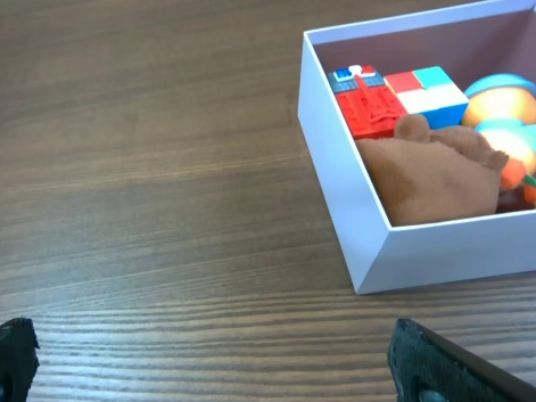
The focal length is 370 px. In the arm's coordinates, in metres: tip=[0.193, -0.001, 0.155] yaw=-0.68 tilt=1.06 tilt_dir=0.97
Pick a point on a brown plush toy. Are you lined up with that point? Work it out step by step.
Brown plush toy: pixel (435, 169)
Spot straight below the gripper: below the picture
Error right in the picture ≈ 0.124 m
Error up in the picture ≈ 0.121 m
Picture right, in the arm's axes = (cos(yaw), sin(yaw)) = (cos(-0.68), sin(-0.68)) = (0.778, -0.629)
Picture up, in the arm's axes = (-sin(yaw), cos(yaw)) = (0.629, 0.778)
Move = error right × picture right + error up × picture up = 0.124 × (0.778, -0.629) + 0.121 × (0.629, 0.778) = (0.173, 0.016) m
Target = tip + move = (0.193, -0.001) + (0.173, 0.016) = (0.366, 0.015) m
Distance to move = √(0.173² + 0.016²) = 0.174 m
Lined up (within 0.02 m)? 0.174 ≥ 0.02, so no
